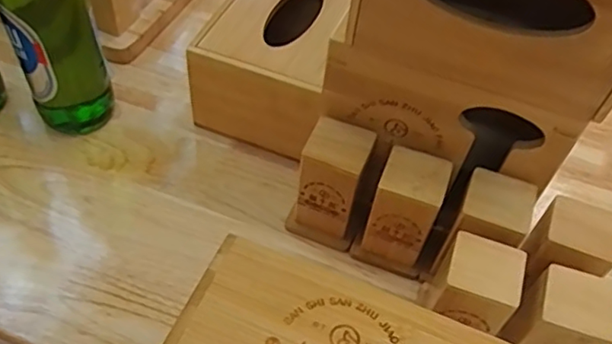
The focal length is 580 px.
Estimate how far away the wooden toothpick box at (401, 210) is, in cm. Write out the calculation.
Opposite edges: (425, 153), (380, 267)
Real size: about 9.0 cm
Apparent size = sqrt((425 - 380)^2 + (267 - 153)^2) = 123 px
Depth = focal length * real size / apparent size = 580 * 9.0 / 123 = 42.4 cm
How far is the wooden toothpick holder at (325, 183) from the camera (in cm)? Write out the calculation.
Opposite edges: (344, 123), (315, 242)
Real size: about 9.3 cm
Apparent size = sqrt((344 - 315)^2 + (242 - 123)^2) = 122 px
Depth = focal length * real size / apparent size = 580 * 9.3 / 122 = 44.2 cm
